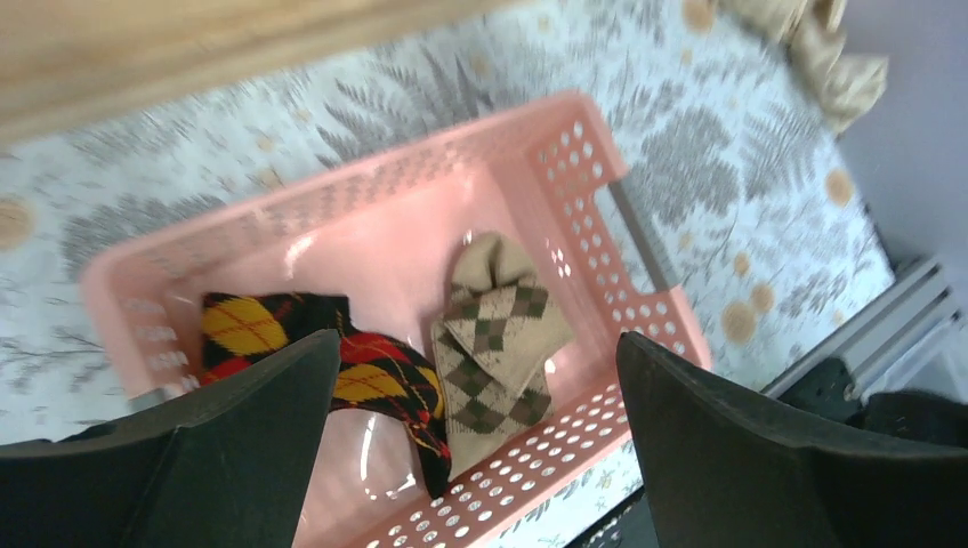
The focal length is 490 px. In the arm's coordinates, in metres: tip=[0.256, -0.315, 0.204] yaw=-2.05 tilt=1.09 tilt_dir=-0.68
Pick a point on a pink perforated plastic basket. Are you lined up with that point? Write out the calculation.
Pink perforated plastic basket: pixel (357, 234)
Spot straight below the gripper: (387, 353)
Error right in the image ≈ -0.018 m
Error up in the image ≈ 0.080 m
Image right, in the arm's axes = (cos(yaw), sin(yaw)) = (cos(-2.05), sin(-2.05)) = (-0.461, -0.887)
Image up, in the arm's axes = (-sin(yaw), cos(yaw)) = (0.887, -0.461)
Move = error right × image right + error up × image up = -0.018 × (-0.461, -0.887) + 0.080 × (0.887, -0.461) = (0.079, -0.021) m
Goal = tip + move = (0.256, -0.315) + (0.079, -0.021) = (0.335, -0.336) m
Distance to move = √(0.079² + (-0.021)²) = 0.082 m
Lined up (within 0.02 m)? 0.082 ≥ 0.02, so no
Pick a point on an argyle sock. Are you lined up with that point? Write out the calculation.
Argyle sock: pixel (388, 385)
Spot straight below the gripper: (387, 353)
Error right in the image ≈ -0.003 m
Error up in the image ≈ -0.017 m
Image right, in the arm's axes = (cos(yaw), sin(yaw)) = (cos(-2.05), sin(-2.05)) = (-0.461, -0.887)
Image up, in the arm's axes = (-sin(yaw), cos(yaw)) = (0.887, -0.461)
Move = error right × image right + error up × image up = -0.003 × (-0.461, -0.887) + (-0.017) × (0.887, -0.461) = (-0.014, 0.010) m
Goal = tip + move = (0.256, -0.315) + (-0.014, 0.010) = (0.242, -0.305) m
Distance to move = √((-0.014)² + 0.010²) = 0.017 m
Lined up (within 0.02 m)? 0.017 < 0.02, so yes
